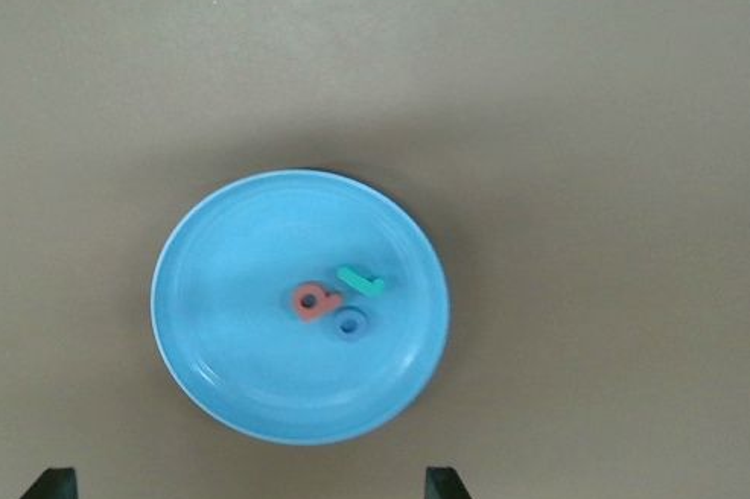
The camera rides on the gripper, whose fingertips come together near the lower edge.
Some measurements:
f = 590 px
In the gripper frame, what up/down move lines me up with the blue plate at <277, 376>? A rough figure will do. down 46 millimetres
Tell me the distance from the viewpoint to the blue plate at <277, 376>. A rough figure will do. 424 millimetres
